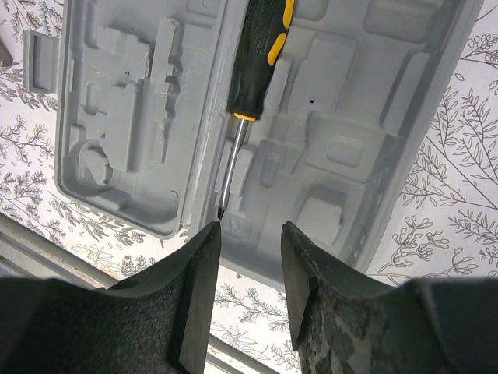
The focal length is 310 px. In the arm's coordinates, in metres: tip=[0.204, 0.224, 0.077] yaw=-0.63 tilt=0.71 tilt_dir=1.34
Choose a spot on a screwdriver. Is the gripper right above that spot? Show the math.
Screwdriver: pixel (268, 17)
Where the gripper would land: (282, 196)
Error right in the picture: about -0.004 m
Error up in the picture: about 0.107 m
Picture right, in the arm's axes = (cos(yaw), sin(yaw)) = (cos(-0.63), sin(-0.63)) = (0.808, -0.589)
Picture up, in the arm's axes = (-sin(yaw), cos(yaw)) = (0.589, 0.808)
Move = error right * picture right + error up * picture up = -0.004 * (0.808, -0.589) + 0.107 * (0.589, 0.808) = (0.060, 0.089) m
Goal = tip + move = (0.204, 0.224) + (0.060, 0.089) = (0.264, 0.313) m
Distance to move = sqrt(0.060^2 + 0.089^2) = 0.107 m
Lined up (within 0.02 m)? 0.107 >= 0.02, so no
